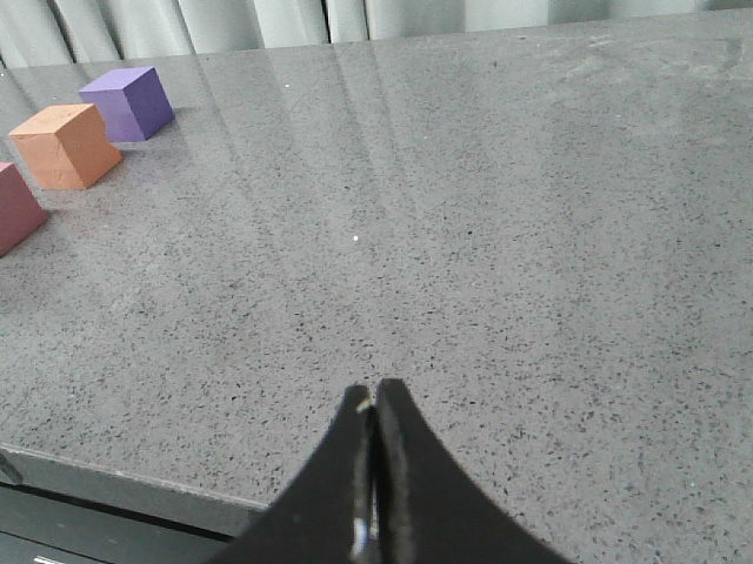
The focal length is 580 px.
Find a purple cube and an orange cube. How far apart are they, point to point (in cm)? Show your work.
Purple cube: at (130, 96), depth ≈ 61.3 cm
Orange cube: at (64, 146), depth ≈ 54.1 cm
Gap in the image plane ≈ 7.4 cm
Depth gap = 61.3 - 54.1 = 7.2 cm
Straight-line distance = √(gap in the image plane² + depth gap²) = √(7.4² + 7.2²) = 10.3 cm
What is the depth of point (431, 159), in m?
0.493
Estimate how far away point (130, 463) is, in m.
0.303
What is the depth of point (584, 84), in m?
0.551
